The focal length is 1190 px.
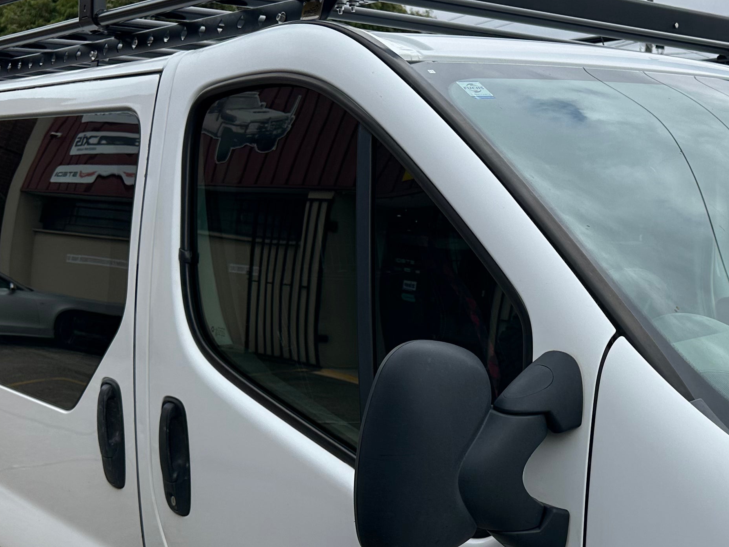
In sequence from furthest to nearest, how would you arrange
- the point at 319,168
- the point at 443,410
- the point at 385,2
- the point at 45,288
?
the point at 45,288, the point at 385,2, the point at 319,168, the point at 443,410

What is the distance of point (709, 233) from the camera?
1.84 m

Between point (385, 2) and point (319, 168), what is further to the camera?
point (385, 2)

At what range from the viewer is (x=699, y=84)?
2305 millimetres

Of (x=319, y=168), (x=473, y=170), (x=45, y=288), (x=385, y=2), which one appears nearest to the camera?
(x=473, y=170)

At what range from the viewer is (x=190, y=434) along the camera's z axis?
241 cm

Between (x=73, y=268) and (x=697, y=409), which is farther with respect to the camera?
(x=73, y=268)

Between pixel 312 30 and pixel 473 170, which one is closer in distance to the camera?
pixel 473 170

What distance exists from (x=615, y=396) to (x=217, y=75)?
1291 millimetres

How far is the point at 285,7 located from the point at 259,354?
2.57ft

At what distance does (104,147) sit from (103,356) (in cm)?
51

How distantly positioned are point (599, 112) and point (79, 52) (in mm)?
2083

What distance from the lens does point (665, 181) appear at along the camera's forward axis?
6.29ft

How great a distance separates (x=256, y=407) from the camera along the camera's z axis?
222cm

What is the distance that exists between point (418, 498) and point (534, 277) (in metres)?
0.38

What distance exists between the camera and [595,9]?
9.03ft

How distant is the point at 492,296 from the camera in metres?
1.74

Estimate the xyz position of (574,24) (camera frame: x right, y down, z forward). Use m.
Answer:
(0.49, -0.58, 2.75)

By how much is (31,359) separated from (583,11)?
1.66 meters

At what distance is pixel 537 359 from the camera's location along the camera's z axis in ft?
5.30

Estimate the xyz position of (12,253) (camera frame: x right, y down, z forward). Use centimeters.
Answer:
(-94, -5, 338)

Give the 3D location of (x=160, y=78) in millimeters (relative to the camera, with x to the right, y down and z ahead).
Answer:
(-442, -429, 2736)

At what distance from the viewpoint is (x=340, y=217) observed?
211cm
